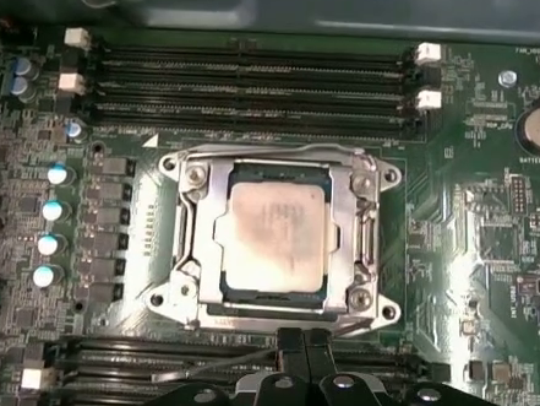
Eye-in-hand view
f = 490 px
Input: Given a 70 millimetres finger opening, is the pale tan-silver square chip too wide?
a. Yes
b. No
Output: b
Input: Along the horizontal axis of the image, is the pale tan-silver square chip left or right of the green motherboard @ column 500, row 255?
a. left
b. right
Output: a
